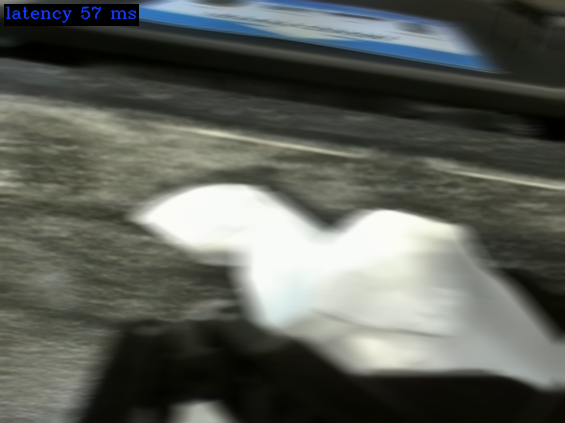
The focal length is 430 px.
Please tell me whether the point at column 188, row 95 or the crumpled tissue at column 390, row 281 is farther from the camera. the point at column 188, row 95
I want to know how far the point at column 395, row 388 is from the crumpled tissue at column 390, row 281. approx. 5.0 centimeters
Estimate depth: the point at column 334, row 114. approx. 15.4 centimeters
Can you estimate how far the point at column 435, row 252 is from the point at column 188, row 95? approx. 10.1 centimeters
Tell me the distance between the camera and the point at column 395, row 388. approx. 8.7 centimeters
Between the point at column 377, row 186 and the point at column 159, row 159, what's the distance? approx. 7.3 centimeters
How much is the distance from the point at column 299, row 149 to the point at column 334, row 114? approx. 2.8 centimeters
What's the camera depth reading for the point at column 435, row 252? approx. 13.5 centimeters
